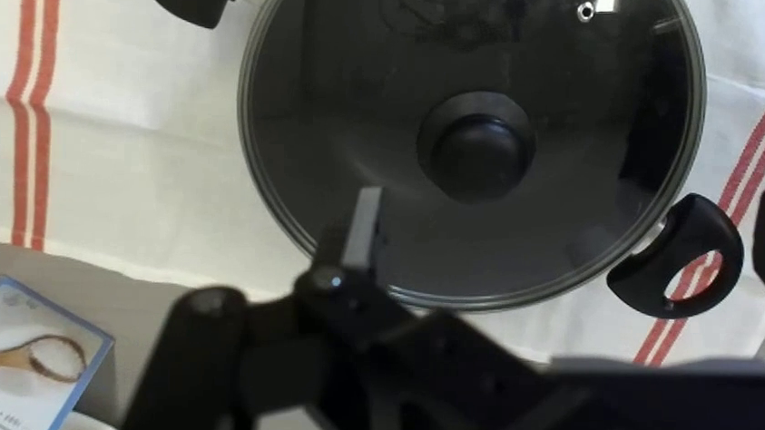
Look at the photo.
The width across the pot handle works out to 79mm.
